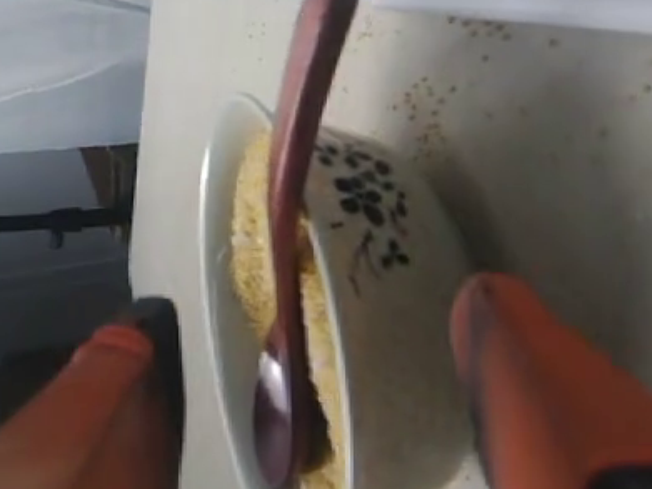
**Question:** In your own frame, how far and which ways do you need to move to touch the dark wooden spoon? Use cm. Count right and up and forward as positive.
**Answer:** -0.8, -7.7, +8.4

